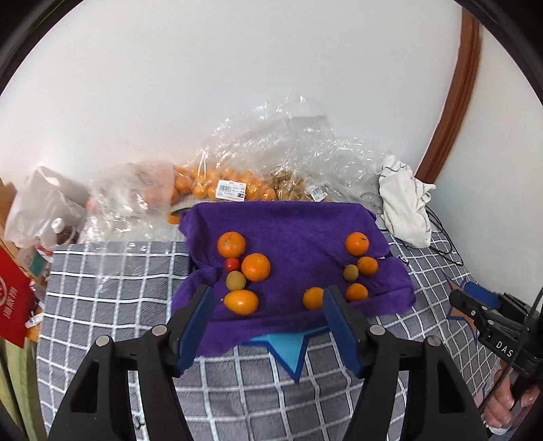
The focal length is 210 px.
Depth-wise, of pixel (184, 190) and pixel (229, 366), the nearer is pixel (229, 366).
Looking at pixel (144, 282) and pixel (199, 374), what sits nearer the lens is pixel (199, 374).
By my estimate, pixel (179, 161) is 0.423 m from the camera.
In this image, the depth of pixel (217, 268) is roughly 0.285 m.
Pixel (217, 268) and pixel (184, 190) sit about 0.207 m from each other.
Taking depth into account, pixel (179, 161) and pixel (199, 374) are 0.418 m apart.
In this image, the depth of pixel (419, 208) is roughly 0.381 m.
